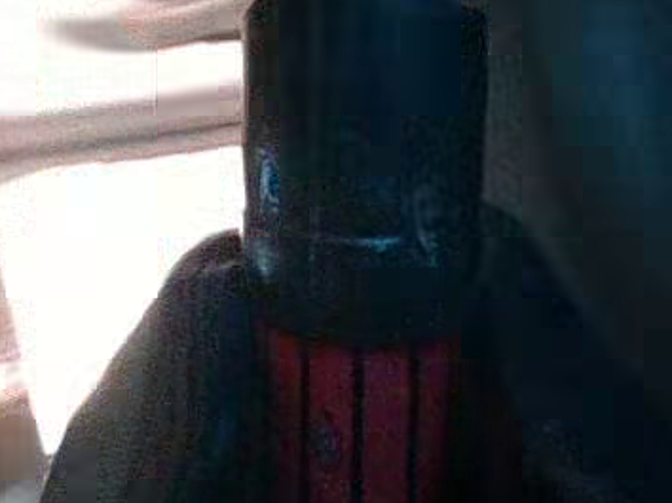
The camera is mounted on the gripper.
Measure pixel (340, 86) to pixel (441, 445), straight line. I need it in cm. No need to be exact. Answer in JSON.

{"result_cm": 3}

Is the black sleeve near (363, 160) less than 3 centimeters from the camera? Answer in JSON.

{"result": false}

Is it more than 8 centimeters from the camera to pixel (221, 450)? Answer in JSON.

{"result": false}

How far does the camera sit from pixel (253, 249) in cm? No need to be exact. Answer in JSON.

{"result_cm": 7}

Could you estimate how far pixel (441, 445) is from the camera in cm? No need to be exact. Answer in JSON.

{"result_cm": 7}

From the black sleeve near (363, 160), how far is pixel (221, 450) in cm? No need to be exact. Answer in JSON.

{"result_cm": 3}

How far is pixel (302, 116) from where the picture was taken in cm? No need to be exact. Answer in JSON.

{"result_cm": 7}

Estimate the true distance between pixel (557, 361) and pixel (302, 116). I need it in cm. No need to be exact. Answer in JSON.

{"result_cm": 3}

